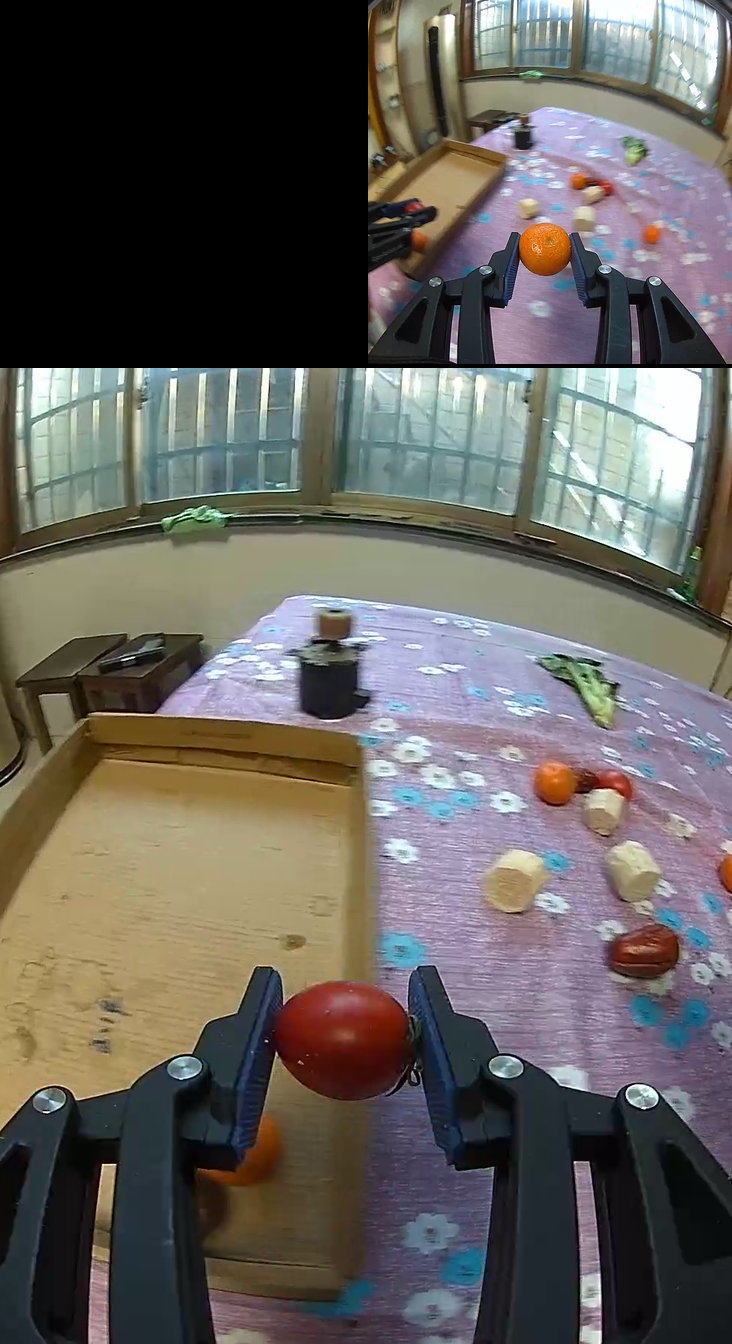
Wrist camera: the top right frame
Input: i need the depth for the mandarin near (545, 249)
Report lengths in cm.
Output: Its depth is about 9.7 centimetres.
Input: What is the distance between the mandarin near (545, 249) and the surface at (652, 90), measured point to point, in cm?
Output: 145.0 centimetres or so.
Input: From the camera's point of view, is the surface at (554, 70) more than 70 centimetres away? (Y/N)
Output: Y
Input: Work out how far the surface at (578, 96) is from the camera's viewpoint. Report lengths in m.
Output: Estimated at 1.256 metres.
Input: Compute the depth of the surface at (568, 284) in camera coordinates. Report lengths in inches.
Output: Somewhere near 7.8 inches.
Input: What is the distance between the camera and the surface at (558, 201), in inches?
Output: Somewhere near 12.5 inches.
